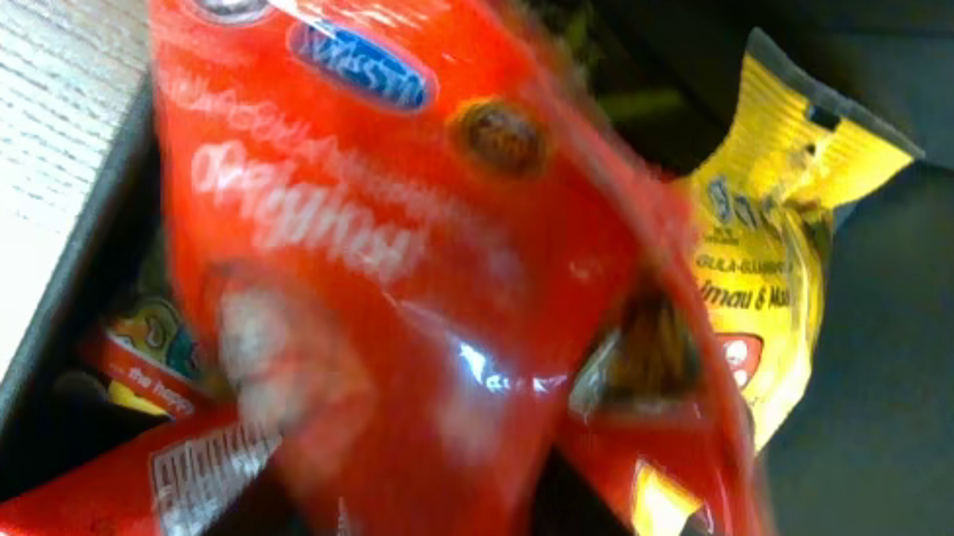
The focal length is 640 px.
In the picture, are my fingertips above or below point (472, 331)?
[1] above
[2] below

[2] below

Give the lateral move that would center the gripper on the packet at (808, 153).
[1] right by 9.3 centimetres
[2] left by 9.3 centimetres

[1] right by 9.3 centimetres

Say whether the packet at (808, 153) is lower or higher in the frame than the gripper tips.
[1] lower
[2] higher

[2] higher

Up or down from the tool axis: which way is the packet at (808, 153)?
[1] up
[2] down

[1] up

